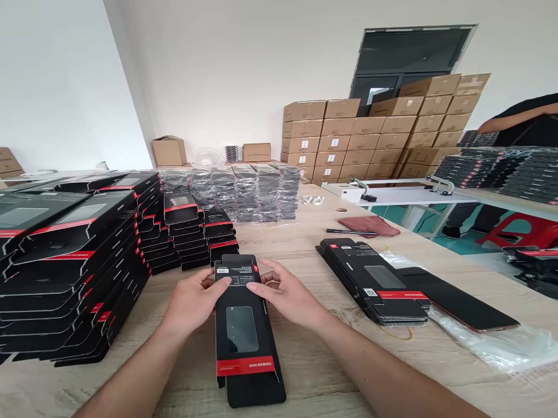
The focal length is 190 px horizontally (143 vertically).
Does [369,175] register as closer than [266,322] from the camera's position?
No

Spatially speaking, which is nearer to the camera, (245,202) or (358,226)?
(245,202)

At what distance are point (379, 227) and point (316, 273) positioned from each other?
0.383 meters

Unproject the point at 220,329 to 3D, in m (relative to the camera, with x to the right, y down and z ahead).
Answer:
(-0.088, 0.238, 0.266)

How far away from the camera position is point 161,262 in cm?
42.2

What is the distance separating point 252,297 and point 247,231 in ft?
1.182

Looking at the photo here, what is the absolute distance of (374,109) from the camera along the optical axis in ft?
8.854

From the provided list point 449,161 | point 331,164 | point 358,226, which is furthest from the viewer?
point 331,164

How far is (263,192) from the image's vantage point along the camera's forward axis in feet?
2.187

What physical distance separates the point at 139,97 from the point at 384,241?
7.906 feet

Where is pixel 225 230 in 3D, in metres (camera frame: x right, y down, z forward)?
(-0.143, 0.075, 0.476)

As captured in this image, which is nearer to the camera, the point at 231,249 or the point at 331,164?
the point at 231,249

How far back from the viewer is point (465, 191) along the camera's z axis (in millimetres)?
1375

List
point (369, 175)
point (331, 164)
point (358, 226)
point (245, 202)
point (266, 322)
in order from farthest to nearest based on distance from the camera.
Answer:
point (369, 175)
point (331, 164)
point (358, 226)
point (245, 202)
point (266, 322)

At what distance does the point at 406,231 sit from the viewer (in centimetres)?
77.0

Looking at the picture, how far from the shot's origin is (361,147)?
256.1cm

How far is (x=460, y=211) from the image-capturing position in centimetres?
224.8

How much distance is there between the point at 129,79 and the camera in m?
1.358

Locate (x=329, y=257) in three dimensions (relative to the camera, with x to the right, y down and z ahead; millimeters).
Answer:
(121, 168, 535)

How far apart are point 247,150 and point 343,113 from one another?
1.133 meters

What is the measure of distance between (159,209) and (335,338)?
1.588 ft

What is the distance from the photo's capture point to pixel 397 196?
1334mm

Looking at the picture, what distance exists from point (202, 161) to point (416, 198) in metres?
1.525
